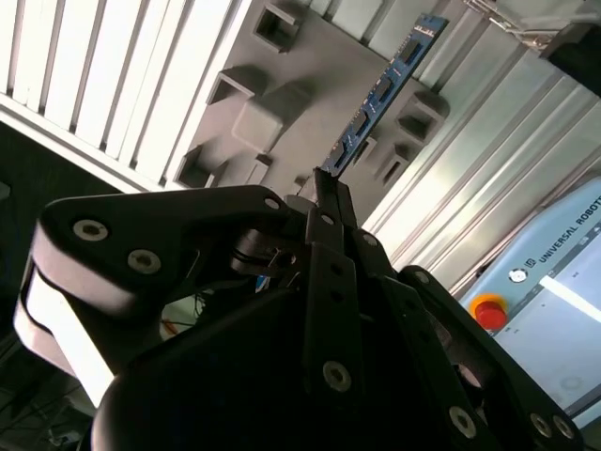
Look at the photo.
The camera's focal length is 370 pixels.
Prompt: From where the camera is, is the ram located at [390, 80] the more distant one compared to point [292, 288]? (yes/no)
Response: Yes.

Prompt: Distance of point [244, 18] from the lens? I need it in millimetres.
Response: The camera is 338mm from point [244, 18].

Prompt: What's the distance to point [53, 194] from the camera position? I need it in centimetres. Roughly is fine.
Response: Close to 153cm.

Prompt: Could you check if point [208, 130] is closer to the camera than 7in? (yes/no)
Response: No.

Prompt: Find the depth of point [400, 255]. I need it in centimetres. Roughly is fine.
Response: 43cm from the camera.

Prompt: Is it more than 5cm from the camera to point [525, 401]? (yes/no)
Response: Yes.

